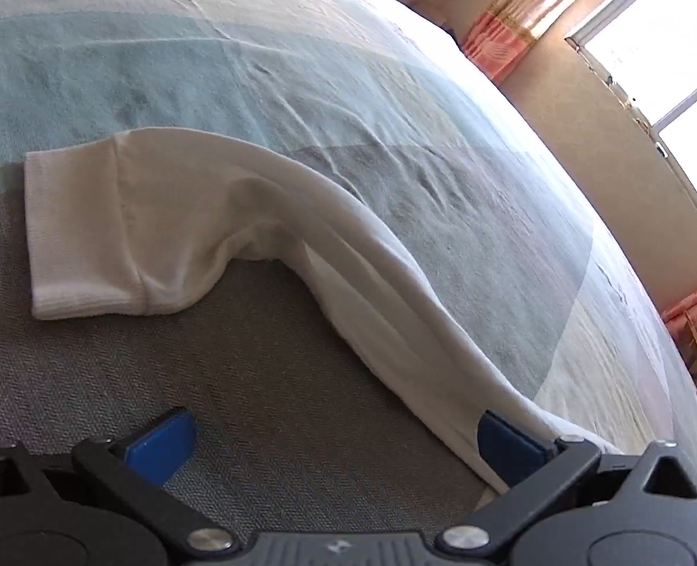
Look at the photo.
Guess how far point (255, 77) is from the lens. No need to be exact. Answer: The depth is 31 cm.
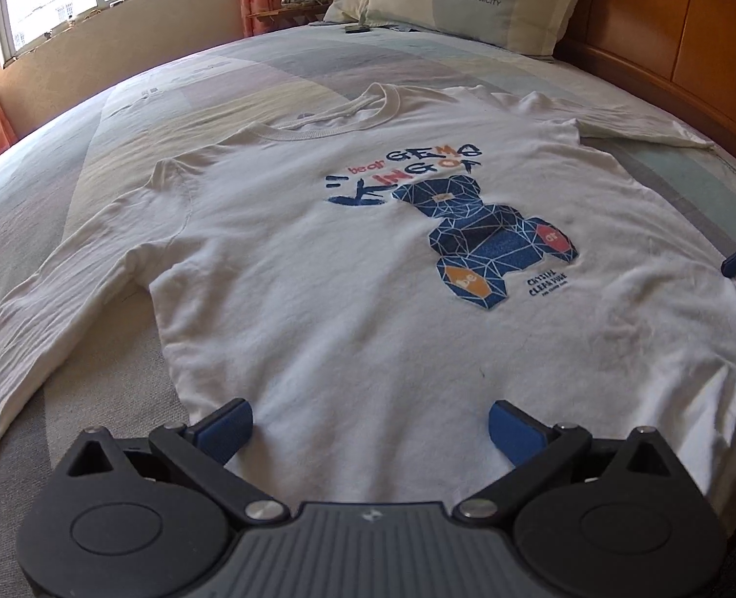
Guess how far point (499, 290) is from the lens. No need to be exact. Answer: The depth is 19 cm.
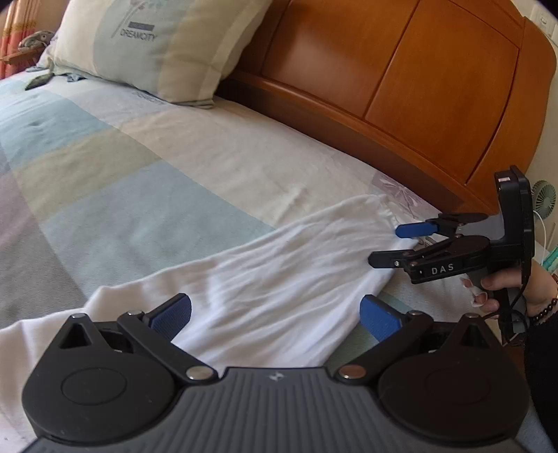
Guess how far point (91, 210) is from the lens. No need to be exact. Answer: The depth is 20 cm.
